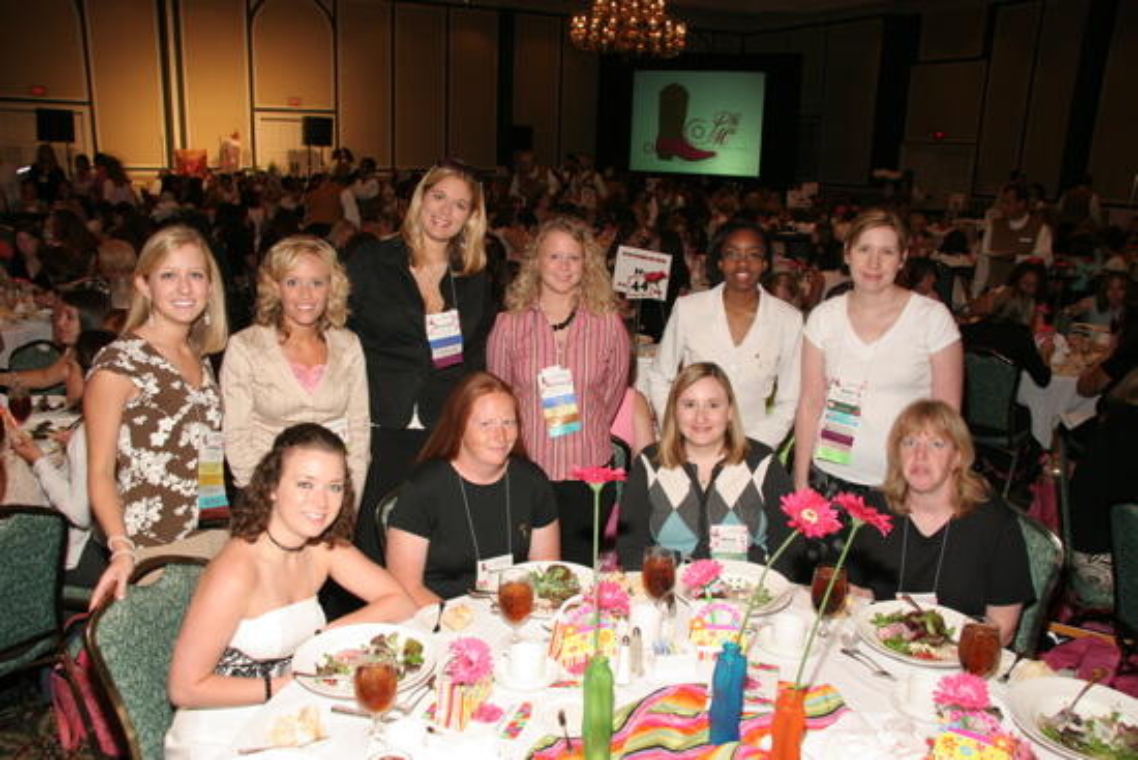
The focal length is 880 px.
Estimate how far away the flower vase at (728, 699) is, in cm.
169.5
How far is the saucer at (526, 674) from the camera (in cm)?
192.1
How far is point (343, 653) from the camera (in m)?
1.967
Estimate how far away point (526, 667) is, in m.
1.915
